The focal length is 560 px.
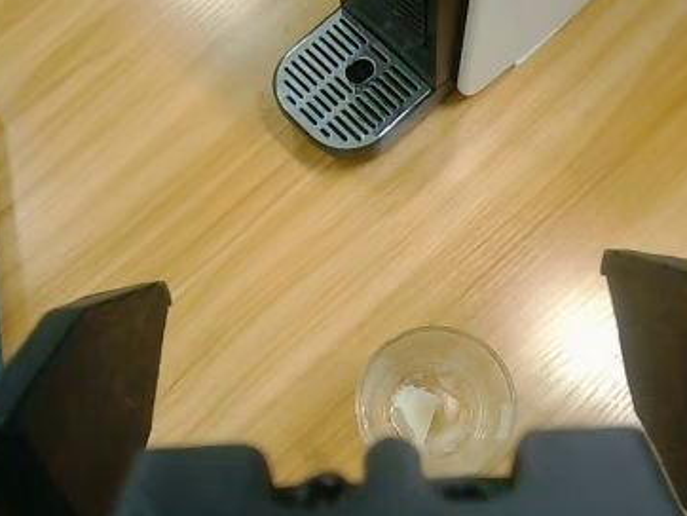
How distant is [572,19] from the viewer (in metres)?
0.394

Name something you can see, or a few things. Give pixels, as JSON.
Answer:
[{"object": "glass", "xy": [435, 395]}]

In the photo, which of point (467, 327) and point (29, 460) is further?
point (467, 327)

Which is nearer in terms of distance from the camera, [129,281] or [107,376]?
[107,376]

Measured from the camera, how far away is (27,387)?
0.080m

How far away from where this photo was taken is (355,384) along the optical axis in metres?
0.333

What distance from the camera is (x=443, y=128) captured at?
0.378m

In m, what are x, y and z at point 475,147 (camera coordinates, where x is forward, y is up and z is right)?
(0.372, 0.072, 0.086)

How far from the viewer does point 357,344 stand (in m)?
0.339

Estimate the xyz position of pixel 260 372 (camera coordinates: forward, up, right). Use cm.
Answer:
(34.0, -7.0, -5.0)

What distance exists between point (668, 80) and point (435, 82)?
161mm

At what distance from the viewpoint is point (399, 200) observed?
1.199 ft

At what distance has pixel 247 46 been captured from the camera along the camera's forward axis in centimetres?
40.9

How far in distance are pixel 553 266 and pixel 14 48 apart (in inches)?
15.58

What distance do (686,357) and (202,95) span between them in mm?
369

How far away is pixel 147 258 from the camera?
36.8 centimetres

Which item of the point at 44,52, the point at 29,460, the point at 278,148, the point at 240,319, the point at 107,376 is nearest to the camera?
the point at 29,460

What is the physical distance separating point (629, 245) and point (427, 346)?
5.54 inches
